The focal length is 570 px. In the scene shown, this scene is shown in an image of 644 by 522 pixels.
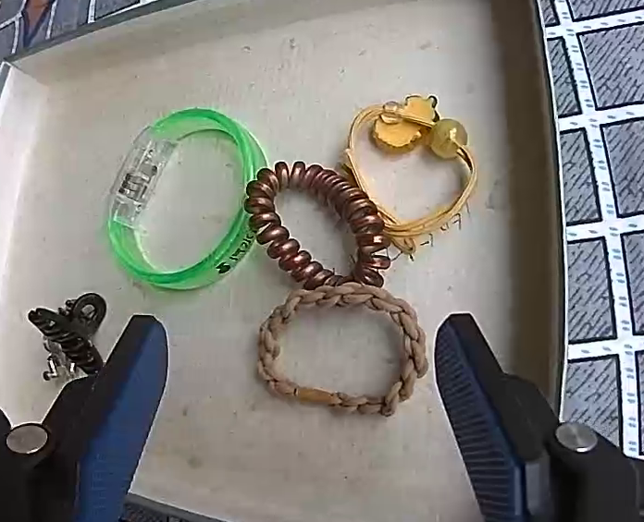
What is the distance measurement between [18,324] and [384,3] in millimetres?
247

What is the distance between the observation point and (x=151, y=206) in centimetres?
25.0

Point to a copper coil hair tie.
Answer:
(315, 226)

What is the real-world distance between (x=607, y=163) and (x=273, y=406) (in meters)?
0.147

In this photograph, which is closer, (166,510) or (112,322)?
(166,510)

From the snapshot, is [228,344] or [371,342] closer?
[371,342]

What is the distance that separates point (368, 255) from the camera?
0.610 feet

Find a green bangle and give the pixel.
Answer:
[187, 197]

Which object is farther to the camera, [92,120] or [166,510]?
[92,120]

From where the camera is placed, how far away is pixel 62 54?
276 mm

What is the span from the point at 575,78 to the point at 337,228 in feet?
0.345

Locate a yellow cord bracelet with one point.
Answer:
(412,169)

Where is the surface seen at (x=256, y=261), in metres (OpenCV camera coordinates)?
(-0.025, 0.000, 0.221)

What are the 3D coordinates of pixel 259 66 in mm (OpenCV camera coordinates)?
(-28, -87, 243)

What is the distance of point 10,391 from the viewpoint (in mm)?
270

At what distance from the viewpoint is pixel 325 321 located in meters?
0.204

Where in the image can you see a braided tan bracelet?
(342, 349)

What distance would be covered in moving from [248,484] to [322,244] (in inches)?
3.79

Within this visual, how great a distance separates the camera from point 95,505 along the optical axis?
0.239 ft

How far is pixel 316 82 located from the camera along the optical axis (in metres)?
0.229

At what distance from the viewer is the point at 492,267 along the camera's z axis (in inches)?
7.24
